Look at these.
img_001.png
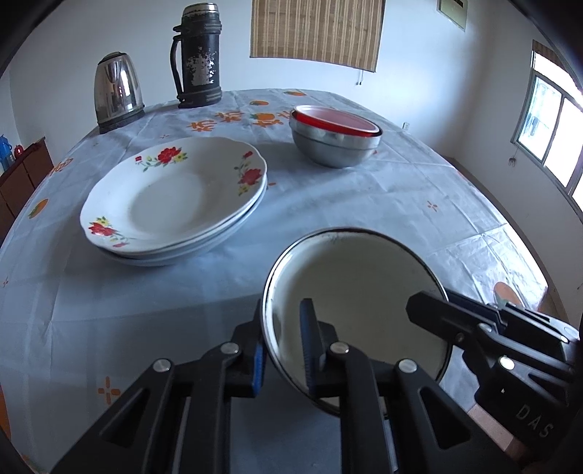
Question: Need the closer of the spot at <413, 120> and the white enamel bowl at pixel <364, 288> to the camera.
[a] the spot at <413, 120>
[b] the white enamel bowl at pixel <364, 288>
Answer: [b]

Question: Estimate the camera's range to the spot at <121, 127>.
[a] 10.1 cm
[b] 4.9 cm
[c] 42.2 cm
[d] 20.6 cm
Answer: [c]

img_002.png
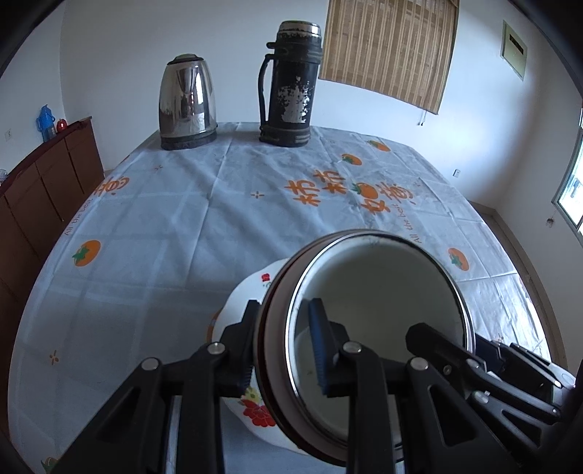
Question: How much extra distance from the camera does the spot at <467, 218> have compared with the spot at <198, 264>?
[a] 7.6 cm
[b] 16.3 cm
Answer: [b]

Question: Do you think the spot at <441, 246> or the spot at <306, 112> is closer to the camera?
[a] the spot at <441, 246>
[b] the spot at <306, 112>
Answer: [a]

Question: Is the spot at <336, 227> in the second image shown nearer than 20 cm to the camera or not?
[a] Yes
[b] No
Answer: [b]

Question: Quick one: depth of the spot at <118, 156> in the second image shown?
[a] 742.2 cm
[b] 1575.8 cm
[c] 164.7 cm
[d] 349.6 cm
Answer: [c]

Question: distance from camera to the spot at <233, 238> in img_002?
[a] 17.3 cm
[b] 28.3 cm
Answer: [b]

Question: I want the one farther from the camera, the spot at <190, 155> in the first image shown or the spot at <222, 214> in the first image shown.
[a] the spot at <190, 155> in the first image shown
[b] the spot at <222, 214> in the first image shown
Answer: [a]

